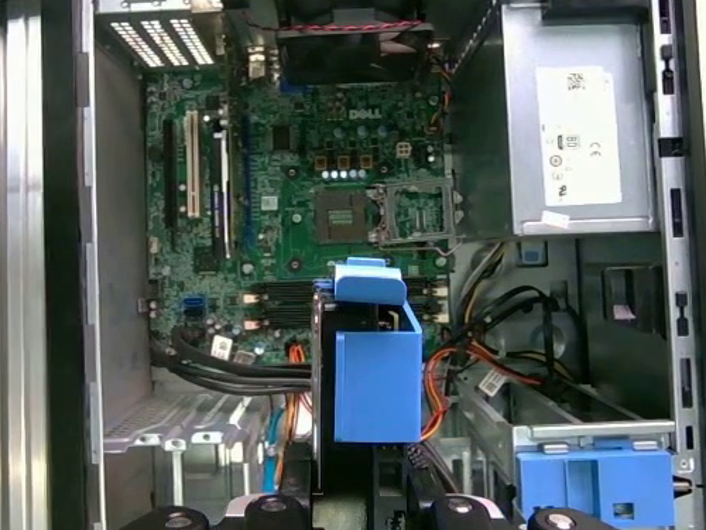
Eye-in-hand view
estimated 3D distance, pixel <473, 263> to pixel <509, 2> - 21.2 centimetres.
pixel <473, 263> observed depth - 46.7 centimetres.
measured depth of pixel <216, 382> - 38.3 centimetres.
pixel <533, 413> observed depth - 41.3 centimetres.
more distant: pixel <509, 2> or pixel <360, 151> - Pixel <360, 151>.
